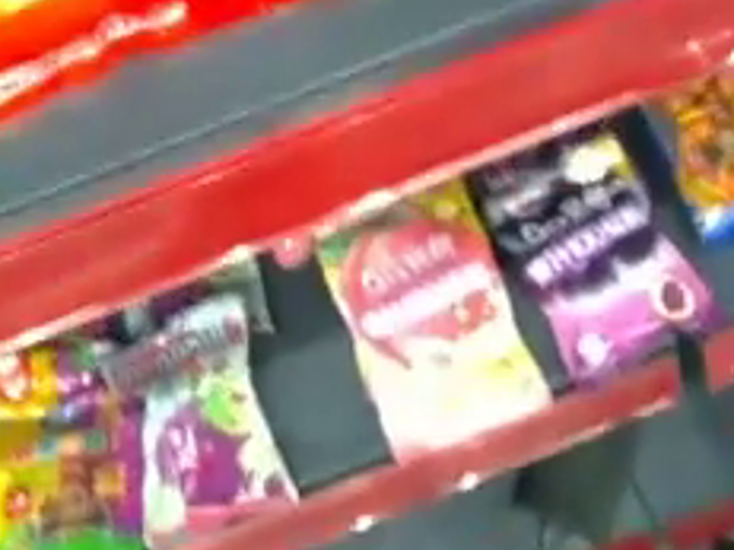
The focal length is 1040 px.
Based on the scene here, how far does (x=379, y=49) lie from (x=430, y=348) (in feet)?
1.290

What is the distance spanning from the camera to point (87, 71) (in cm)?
35.4

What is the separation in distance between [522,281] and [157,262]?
0.425 m

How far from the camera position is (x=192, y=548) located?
698mm

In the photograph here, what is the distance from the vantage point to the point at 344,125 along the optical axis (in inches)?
13.51

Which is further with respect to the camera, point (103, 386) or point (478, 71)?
point (103, 386)

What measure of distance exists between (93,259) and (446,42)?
138mm

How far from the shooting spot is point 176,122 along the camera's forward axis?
346mm

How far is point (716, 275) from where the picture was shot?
729mm

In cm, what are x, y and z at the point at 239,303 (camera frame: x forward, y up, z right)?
(73.9, -2.0, -9.1)

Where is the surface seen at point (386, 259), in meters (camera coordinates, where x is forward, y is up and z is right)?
(0.725, 0.011, 0.012)

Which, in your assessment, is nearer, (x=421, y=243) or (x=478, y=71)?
(x=478, y=71)

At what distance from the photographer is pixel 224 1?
1.158 feet

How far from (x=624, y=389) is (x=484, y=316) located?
0.104 m

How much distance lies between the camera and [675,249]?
731 millimetres

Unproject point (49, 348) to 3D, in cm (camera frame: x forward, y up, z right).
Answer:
(75.2, -5.3, -23.2)

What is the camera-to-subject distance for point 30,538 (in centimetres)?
69.5

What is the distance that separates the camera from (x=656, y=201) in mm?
746

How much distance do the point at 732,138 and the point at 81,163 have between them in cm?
52.9

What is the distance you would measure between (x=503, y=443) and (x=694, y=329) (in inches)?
5.83
